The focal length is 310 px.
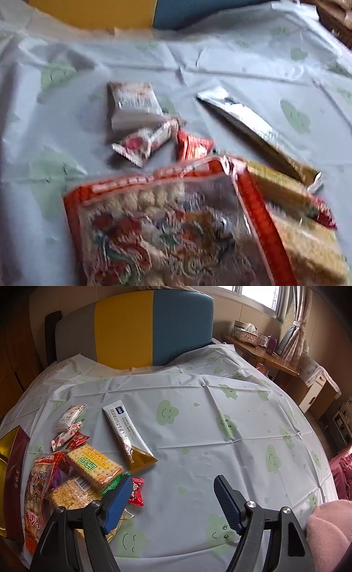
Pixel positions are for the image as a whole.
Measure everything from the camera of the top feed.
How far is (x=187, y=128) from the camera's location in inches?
12.74

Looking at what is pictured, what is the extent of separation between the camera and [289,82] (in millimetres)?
462

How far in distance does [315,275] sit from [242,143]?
0.556 ft

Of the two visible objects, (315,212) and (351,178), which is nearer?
(315,212)

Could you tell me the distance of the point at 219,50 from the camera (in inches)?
18.71

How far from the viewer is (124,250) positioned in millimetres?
182

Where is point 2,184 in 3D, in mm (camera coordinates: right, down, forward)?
(-140, 25, 221)

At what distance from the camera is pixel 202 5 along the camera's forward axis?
908 millimetres

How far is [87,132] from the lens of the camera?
287 millimetres

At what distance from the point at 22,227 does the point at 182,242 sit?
0.387 ft

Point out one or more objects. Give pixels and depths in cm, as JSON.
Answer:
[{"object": "red bag", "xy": [182, 277], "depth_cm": 17.3}]

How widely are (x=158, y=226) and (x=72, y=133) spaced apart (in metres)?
0.136

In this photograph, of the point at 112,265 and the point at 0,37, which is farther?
the point at 0,37

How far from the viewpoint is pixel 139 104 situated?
11.87 inches

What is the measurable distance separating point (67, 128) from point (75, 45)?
172mm

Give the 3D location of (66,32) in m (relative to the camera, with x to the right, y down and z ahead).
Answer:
(-0.279, -0.301, 0.737)

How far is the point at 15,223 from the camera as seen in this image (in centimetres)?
20.0

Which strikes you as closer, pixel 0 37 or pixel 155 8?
pixel 0 37
